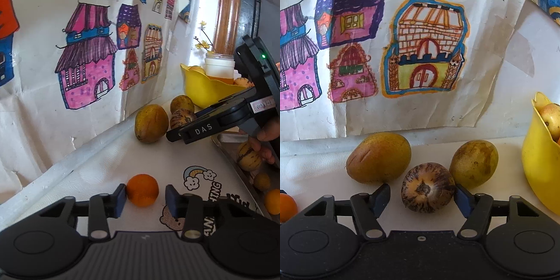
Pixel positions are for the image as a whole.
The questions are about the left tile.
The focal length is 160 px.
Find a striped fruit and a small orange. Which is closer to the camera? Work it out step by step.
Striped fruit: at (249, 158), depth ≈ 20.3 cm
Small orange: at (142, 190), depth ≈ 14.8 cm
Comparison: 14.8 < 20.3
Answer: small orange
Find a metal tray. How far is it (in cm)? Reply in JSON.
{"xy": [226, 139], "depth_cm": 28.7}
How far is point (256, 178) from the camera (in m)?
0.191
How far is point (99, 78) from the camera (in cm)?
15.9
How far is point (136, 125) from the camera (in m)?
0.237
